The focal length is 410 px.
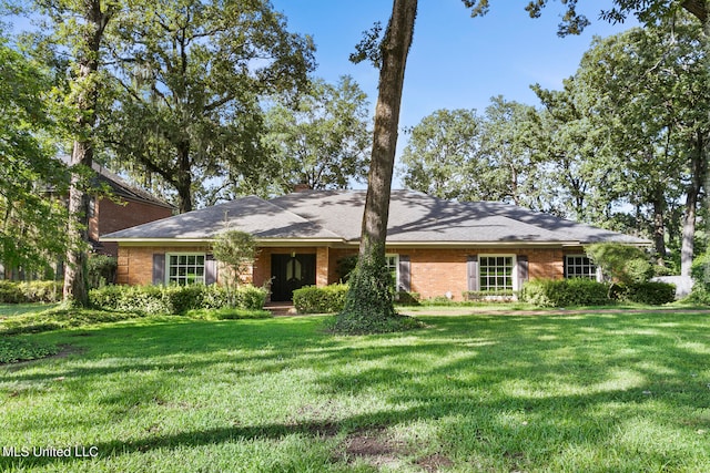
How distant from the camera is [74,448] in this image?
2576mm

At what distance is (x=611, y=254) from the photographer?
547 inches

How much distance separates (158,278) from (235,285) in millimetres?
3782

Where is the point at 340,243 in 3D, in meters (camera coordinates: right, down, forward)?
(-0.54, 0.24, 15.02)

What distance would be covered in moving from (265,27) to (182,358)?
57.2 feet

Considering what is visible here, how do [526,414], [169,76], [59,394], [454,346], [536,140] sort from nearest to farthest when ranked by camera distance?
[526,414] < [59,394] < [454,346] < [169,76] < [536,140]

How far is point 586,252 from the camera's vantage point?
1507 centimetres

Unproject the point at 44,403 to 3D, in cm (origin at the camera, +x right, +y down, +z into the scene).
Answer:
(-260, 141, 347)

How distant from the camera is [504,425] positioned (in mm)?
2889

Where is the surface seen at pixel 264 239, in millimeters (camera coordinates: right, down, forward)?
(-3114, 115, 14227)

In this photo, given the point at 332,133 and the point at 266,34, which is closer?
the point at 266,34

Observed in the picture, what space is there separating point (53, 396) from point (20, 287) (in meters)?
16.6

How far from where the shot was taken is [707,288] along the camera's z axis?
1461 centimetres

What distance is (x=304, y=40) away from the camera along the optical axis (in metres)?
19.4

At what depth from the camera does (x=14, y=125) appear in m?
6.87

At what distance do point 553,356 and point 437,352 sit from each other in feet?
4.72

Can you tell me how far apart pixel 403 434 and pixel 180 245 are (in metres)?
13.8

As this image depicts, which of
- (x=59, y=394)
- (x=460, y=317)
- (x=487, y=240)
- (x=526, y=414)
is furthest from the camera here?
(x=487, y=240)

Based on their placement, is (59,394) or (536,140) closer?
(59,394)

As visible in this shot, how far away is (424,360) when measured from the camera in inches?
198

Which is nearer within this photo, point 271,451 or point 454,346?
point 271,451

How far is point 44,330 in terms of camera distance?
29.2 feet

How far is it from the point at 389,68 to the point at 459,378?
6734 mm
